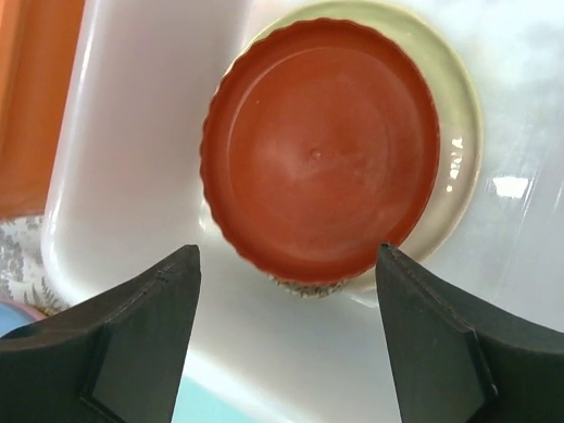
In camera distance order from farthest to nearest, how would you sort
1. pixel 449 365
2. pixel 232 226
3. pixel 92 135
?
pixel 232 226 > pixel 92 135 > pixel 449 365

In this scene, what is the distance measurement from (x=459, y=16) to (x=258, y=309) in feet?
0.784

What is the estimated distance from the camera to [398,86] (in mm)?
262

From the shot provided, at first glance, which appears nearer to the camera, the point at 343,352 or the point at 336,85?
the point at 343,352

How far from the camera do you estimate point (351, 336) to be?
0.934ft

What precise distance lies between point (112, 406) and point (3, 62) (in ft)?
0.744

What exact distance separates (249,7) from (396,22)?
0.124 m

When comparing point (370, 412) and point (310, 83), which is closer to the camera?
point (370, 412)

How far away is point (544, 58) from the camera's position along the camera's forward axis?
0.843 ft

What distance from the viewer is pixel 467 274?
28.4 cm

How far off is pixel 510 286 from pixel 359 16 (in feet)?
0.697

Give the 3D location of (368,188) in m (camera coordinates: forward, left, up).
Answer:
(0.276, -0.056, 0.015)

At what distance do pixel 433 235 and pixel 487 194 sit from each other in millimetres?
44

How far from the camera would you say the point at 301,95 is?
0.301 meters

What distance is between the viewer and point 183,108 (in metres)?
0.333

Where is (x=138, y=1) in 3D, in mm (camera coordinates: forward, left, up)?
(279, 95, 139)

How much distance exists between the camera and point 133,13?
0.279 metres

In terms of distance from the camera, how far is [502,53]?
0.267 m

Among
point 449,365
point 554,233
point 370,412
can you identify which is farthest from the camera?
point 554,233

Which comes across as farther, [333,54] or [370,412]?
[333,54]

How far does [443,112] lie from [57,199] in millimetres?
260

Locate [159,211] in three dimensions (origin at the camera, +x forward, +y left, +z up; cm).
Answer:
(34.2, 9.8, 0.0)

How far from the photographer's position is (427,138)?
25.2 centimetres
